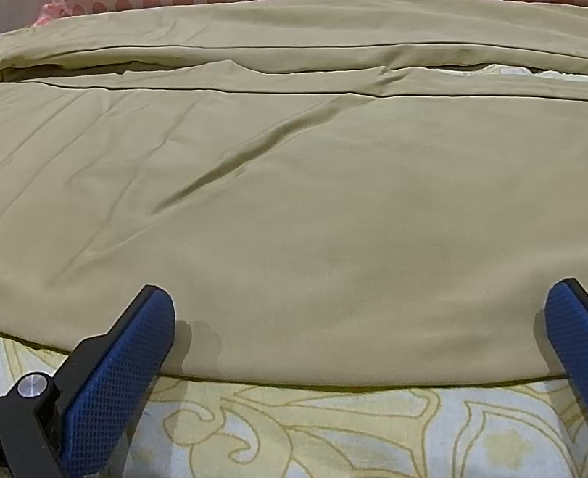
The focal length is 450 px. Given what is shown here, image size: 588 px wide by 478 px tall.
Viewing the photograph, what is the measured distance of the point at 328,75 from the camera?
0.817 feet

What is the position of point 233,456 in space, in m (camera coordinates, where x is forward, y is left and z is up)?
(0.092, 0.015, -0.050)

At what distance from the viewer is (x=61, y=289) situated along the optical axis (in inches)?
5.24

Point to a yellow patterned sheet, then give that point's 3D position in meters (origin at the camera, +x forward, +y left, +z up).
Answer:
[362,473], at (0.086, -0.013, -0.051)

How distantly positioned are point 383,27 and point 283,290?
27.4cm

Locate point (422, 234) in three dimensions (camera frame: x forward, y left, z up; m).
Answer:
(0.139, -0.041, 0.001)

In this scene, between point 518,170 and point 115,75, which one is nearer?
point 518,170

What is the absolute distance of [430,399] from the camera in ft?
0.315

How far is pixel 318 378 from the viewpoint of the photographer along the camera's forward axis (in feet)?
0.346

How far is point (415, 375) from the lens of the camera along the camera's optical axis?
3.98 inches

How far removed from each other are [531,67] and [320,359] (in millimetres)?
248

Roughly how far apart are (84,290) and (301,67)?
200 millimetres

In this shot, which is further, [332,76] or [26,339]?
[332,76]

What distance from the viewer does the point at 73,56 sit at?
30.0 cm

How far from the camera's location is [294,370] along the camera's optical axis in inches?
4.26

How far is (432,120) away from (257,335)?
13.6 centimetres

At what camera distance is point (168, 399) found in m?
0.105

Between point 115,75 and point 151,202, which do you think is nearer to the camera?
point 151,202
